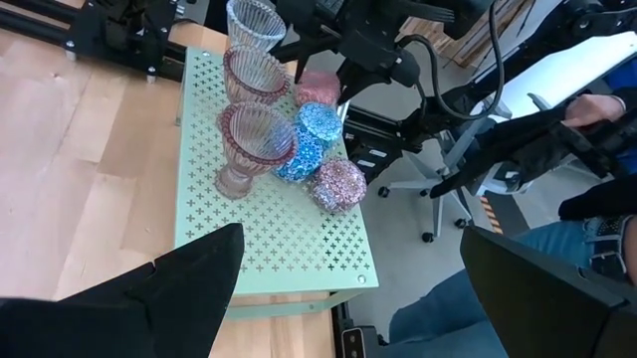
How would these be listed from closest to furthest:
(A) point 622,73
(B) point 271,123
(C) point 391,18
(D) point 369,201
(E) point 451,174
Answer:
(B) point 271,123
(C) point 391,18
(E) point 451,174
(D) point 369,201
(A) point 622,73

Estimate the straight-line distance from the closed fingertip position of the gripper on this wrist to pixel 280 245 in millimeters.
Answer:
232

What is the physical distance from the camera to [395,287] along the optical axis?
5.252 feet

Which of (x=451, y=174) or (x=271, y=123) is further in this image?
(x=451, y=174)

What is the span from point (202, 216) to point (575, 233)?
0.80 m

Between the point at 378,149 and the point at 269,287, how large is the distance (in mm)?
510

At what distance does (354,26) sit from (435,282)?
1.70 metres

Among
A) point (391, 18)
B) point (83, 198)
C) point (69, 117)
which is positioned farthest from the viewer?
point (69, 117)

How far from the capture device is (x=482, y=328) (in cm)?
78.1

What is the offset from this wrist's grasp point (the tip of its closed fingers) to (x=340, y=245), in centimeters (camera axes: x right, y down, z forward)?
(1.2, 5.2, 25.8)

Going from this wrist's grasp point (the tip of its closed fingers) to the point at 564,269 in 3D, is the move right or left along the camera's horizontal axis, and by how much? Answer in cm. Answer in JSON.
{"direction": "right", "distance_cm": 4.5}

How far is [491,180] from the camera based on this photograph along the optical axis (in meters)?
1.53

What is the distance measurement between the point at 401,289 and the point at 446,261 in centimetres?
43.2

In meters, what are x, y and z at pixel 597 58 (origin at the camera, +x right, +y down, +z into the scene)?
(2.274, -1.024, 2.626)

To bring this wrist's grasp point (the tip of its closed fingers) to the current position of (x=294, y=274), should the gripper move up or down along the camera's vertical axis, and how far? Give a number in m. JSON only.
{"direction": "down", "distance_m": 0.073}

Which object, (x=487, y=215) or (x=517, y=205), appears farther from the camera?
(x=517, y=205)

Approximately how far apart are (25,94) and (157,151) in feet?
0.56

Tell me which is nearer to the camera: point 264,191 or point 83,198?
point 264,191

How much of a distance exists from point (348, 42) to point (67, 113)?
0.39m

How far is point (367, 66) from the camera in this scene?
0.34 metres

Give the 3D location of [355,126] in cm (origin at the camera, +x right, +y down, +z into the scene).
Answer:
(7.6, -12.2, 70.9)

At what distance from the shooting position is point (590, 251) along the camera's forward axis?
2.218ft

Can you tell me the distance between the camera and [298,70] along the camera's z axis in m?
0.41

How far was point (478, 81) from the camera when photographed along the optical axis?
637mm

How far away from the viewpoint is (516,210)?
252.9 centimetres

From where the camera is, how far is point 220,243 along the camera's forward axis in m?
0.09

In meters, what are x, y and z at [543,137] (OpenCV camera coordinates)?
(0.853, -0.171, 1.224)
